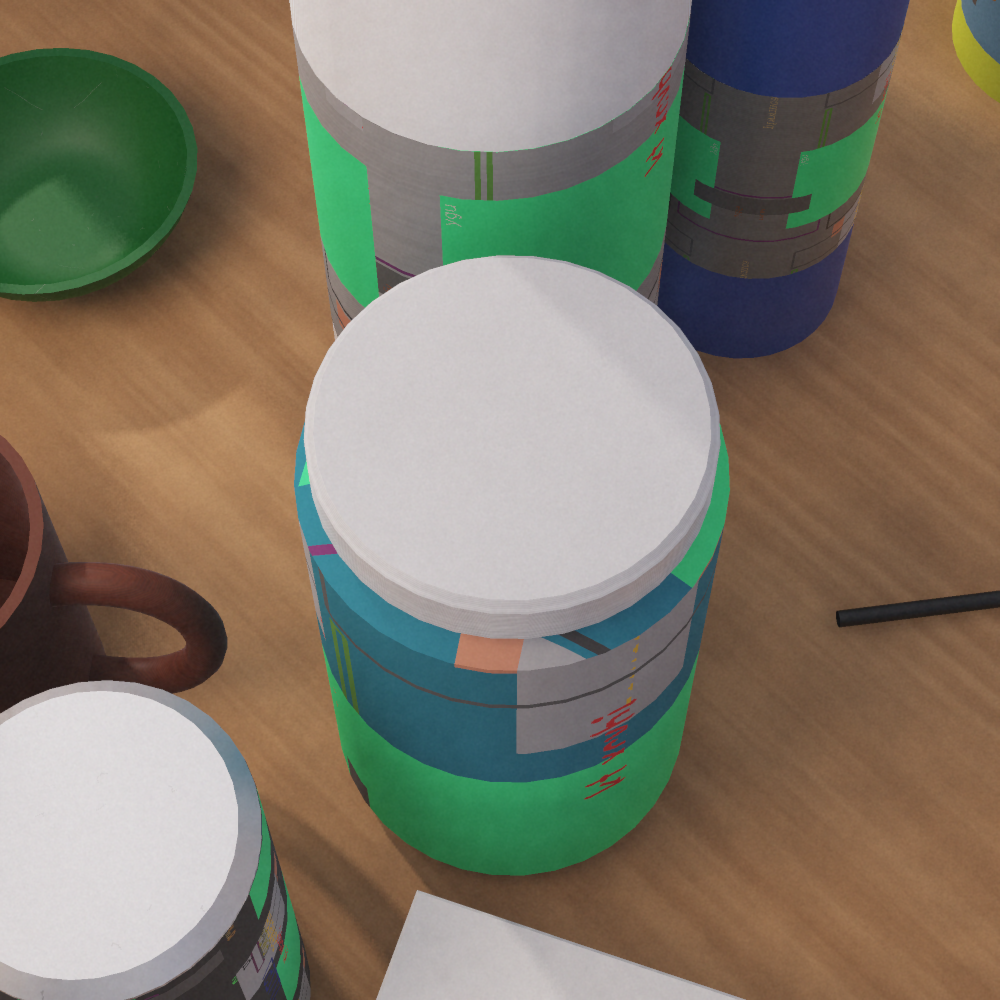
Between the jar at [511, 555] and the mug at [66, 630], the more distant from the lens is the mug.
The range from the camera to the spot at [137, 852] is 0.39 metres.
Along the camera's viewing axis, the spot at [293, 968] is 0.46 metres out.
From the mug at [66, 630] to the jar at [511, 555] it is 0.15 metres.
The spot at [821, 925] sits 0.51 metres from the camera.
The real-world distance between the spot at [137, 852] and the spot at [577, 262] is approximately 0.17 metres.
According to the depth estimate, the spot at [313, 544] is 0.41 metres from the camera.
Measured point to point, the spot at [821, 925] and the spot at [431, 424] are 0.19 metres apart.
